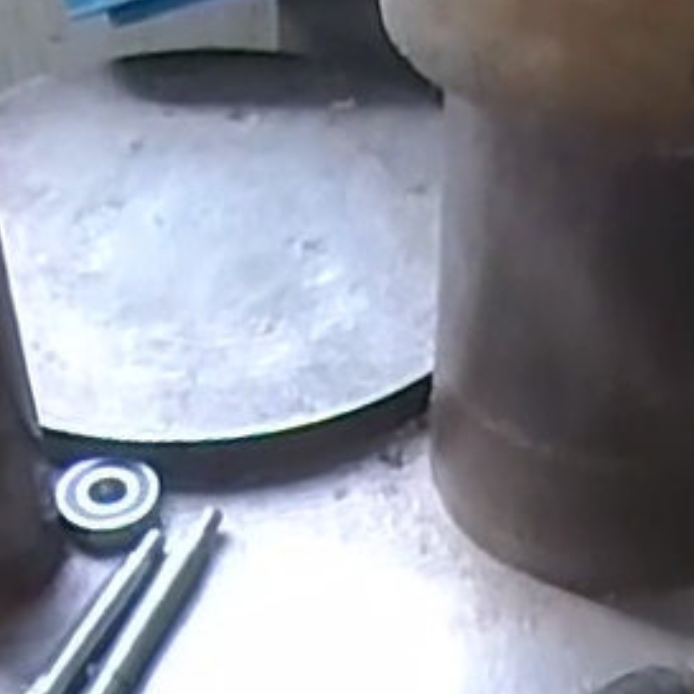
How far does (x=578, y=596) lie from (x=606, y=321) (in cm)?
11.7

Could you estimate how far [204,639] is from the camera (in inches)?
20.08

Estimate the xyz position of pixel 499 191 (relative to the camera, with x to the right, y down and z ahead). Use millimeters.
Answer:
(44, -45, 438)

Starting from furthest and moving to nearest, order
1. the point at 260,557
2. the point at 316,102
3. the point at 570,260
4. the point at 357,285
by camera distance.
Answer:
the point at 316,102
the point at 357,285
the point at 260,557
the point at 570,260

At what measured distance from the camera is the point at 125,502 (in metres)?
0.542

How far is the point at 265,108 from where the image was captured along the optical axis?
0.711m

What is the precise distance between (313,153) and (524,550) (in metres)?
0.233

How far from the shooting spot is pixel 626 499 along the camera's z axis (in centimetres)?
48.0

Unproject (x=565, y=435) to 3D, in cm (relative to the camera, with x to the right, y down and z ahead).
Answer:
(6.9, 2.8, 47.3)

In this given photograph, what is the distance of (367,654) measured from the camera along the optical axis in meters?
0.506

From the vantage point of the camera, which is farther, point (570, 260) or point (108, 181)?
point (108, 181)

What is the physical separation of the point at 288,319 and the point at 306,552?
0.103m

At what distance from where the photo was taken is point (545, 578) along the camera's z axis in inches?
20.44

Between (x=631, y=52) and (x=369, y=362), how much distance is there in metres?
0.227

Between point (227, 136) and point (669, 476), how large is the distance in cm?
29.8

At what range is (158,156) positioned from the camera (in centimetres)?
68.1

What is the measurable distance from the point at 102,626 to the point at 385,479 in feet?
0.389

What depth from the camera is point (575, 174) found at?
1.360ft

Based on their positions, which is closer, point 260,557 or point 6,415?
point 6,415

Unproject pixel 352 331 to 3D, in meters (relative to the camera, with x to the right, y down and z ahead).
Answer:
(0.002, -0.006, 0.593)

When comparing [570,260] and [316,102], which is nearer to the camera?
[570,260]

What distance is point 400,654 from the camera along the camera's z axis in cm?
50.5

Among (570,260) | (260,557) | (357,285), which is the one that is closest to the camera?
(570,260)
